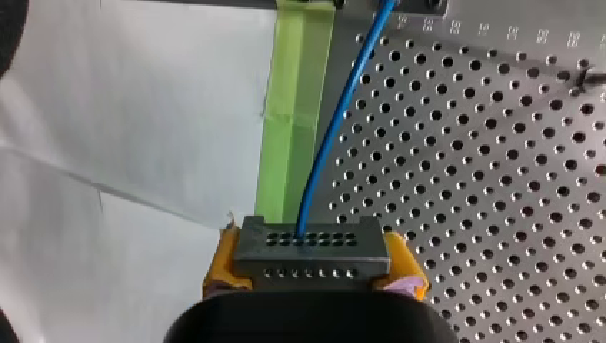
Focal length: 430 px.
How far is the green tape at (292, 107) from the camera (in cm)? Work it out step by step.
True size ≈ 5.0 cm
Edges: (263, 107), (317, 114)
Size in pixels = √((317 - 263)² + (114 - 107)²) = 54 px
Distance = focal length × true size / size in pixels = 430 × 5.0 / 54 = 39.8 cm
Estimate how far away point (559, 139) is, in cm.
31.5
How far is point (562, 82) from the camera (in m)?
0.309
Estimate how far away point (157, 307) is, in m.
0.482
